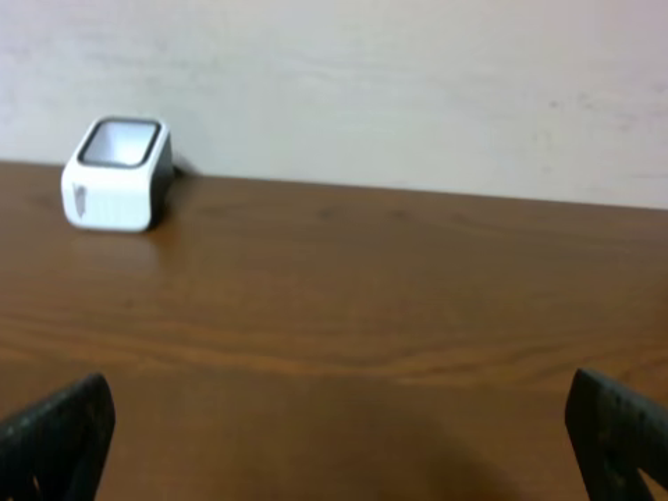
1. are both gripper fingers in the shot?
Yes, both are partly visible
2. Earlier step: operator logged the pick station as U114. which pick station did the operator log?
The operator logged pick station U114.
3. From the camera's point of view, which is nearer: the pale wall near <450, 84> or the surface at <74, 276>?
The surface at <74, 276>.
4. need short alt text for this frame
Small white object on a brown surface
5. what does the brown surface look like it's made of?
Wood, or a wood-look finish
